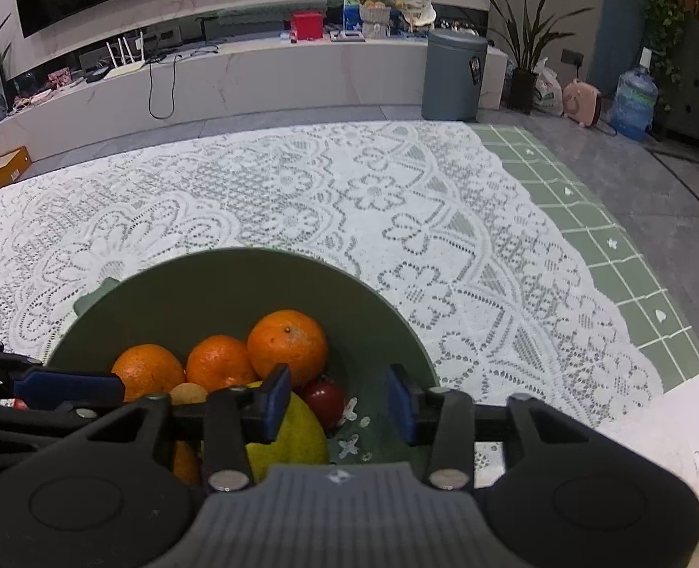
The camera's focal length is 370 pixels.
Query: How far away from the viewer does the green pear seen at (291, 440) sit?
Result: 15.7 centimeters
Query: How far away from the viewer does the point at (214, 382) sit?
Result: 19.7 centimeters
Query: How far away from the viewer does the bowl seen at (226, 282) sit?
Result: 21.0 centimeters
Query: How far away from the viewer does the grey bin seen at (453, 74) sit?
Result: 130.1 centimeters
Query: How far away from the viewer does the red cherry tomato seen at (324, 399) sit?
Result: 20.3 centimeters
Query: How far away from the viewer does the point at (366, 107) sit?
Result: 158.8 centimeters
